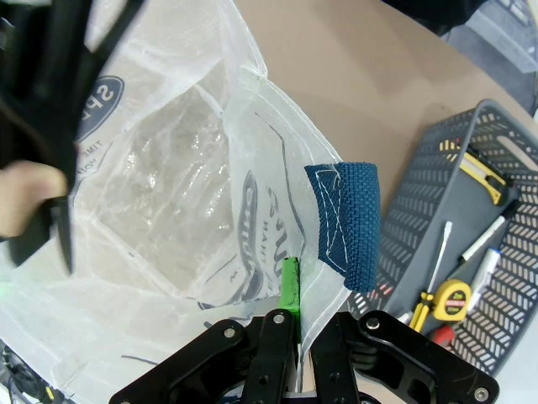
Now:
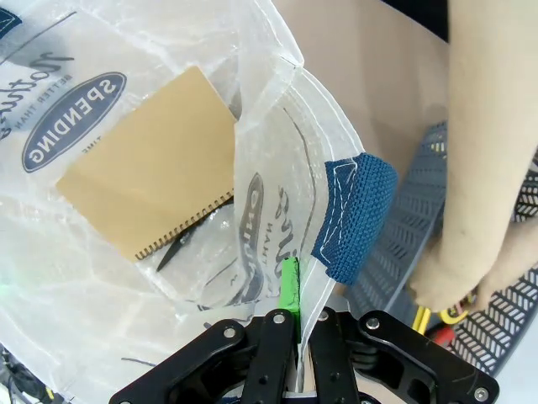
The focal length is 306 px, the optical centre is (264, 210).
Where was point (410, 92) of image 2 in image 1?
[409, 91]
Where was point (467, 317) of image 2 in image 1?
[467, 317]
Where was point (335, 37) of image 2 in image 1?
[334, 37]
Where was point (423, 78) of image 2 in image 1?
[421, 78]
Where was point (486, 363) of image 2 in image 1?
[485, 362]
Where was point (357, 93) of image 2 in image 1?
[356, 93]
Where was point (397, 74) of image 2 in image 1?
[395, 74]
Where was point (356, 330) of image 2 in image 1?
on the gripper
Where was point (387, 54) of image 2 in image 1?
[385, 54]
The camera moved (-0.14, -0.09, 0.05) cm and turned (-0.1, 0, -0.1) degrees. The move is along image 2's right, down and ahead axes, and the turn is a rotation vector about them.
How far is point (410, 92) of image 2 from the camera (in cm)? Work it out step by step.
In image 1: (409, 91)
Lens distortion: too large to triangulate
Estimated depth ≈ 34.4 cm
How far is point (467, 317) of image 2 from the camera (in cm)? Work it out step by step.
In image 1: (467, 317)
Lens distortion: too large to triangulate
Estimated depth ≈ 34.2 cm
